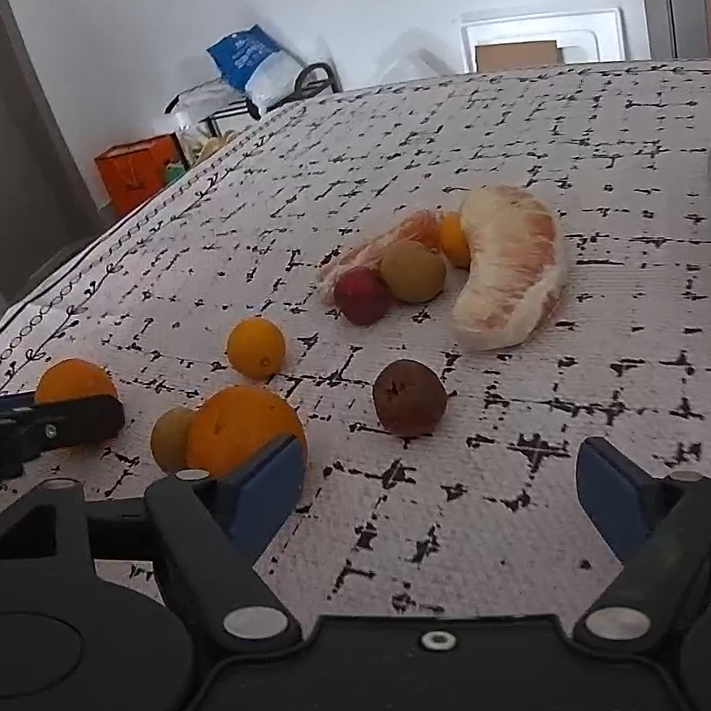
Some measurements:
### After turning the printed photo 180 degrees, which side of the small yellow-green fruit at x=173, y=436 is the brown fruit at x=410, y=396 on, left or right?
Left

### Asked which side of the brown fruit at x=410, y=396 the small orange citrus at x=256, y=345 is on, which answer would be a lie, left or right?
Right

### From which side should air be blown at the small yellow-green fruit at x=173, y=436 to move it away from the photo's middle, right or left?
Right

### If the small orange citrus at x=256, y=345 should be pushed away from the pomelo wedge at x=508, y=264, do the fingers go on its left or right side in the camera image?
Right

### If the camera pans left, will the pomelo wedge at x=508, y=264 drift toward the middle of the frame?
No

